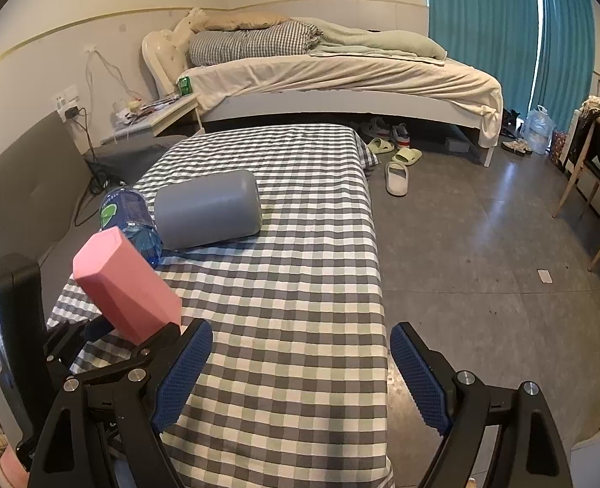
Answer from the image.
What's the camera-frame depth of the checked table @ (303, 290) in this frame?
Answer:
220 mm
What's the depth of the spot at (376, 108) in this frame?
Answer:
1235 mm
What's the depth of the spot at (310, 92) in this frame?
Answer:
1231 mm
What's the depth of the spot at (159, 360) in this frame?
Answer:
76 mm
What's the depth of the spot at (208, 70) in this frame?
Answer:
1206 mm
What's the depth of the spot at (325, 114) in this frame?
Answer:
1578 mm
